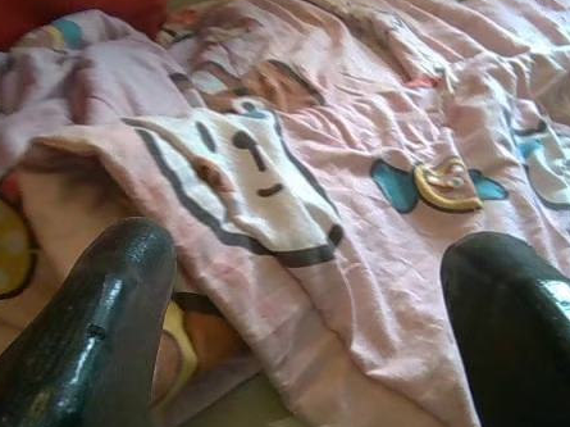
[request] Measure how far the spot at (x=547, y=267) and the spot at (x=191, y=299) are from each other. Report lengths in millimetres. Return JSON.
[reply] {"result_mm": 230}
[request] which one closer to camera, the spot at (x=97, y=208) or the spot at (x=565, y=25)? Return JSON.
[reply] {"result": "spot at (x=97, y=208)"}
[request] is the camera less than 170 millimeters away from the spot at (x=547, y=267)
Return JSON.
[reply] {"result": true}
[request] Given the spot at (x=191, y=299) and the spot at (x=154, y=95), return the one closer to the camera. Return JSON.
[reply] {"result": "spot at (x=191, y=299)"}
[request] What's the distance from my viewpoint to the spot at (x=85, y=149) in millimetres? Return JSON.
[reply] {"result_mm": 272}
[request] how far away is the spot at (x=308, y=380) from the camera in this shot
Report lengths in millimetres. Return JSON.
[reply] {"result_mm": 321}
